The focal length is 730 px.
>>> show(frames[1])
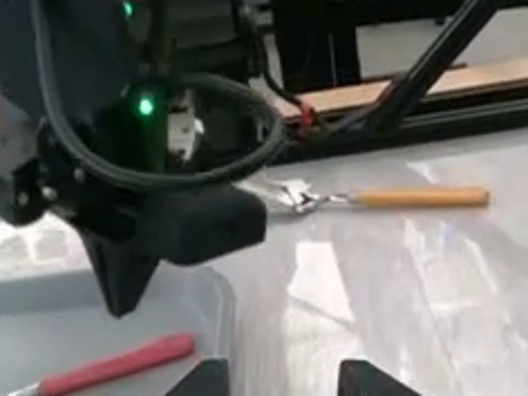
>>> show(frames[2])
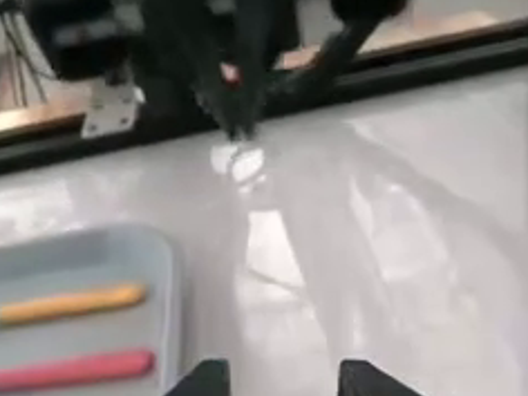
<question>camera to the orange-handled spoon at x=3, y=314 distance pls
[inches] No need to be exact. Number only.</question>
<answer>18</answer>
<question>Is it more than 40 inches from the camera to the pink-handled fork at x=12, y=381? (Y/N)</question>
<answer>N</answer>
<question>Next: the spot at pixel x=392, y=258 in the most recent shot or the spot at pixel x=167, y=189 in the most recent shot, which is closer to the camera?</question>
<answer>spot at pixel x=392, y=258 in the most recent shot</answer>
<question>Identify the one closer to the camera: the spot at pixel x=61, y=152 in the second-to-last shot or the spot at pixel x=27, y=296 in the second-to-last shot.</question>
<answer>spot at pixel x=61, y=152 in the second-to-last shot</answer>
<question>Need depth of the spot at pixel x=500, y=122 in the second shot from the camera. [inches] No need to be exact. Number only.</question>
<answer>24</answer>
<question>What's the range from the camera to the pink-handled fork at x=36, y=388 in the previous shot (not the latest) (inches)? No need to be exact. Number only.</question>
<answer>17</answer>
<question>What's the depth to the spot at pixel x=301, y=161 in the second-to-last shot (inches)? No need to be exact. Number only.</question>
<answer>27</answer>
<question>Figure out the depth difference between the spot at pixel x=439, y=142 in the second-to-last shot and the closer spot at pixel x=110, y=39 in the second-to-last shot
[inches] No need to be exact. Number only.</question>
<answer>14</answer>
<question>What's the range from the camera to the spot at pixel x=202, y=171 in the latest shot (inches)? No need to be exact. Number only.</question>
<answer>25</answer>
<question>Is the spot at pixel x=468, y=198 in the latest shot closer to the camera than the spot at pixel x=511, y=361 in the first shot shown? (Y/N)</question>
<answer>N</answer>
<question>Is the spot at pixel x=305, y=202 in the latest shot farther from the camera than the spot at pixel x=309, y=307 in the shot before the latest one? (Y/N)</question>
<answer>Y</answer>
